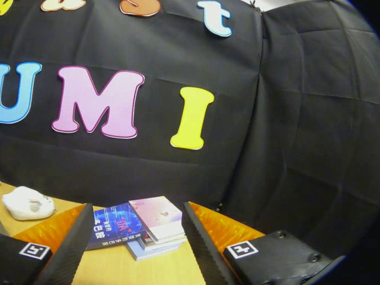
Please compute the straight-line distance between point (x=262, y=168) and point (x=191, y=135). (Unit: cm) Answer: 42.1 cm
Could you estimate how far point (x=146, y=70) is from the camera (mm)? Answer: 690 mm
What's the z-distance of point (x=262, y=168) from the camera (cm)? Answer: 89.5 cm
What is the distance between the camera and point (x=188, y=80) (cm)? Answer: 77.4 cm
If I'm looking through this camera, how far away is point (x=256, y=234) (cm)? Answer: 9.9 cm
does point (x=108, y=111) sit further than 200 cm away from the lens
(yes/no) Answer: no
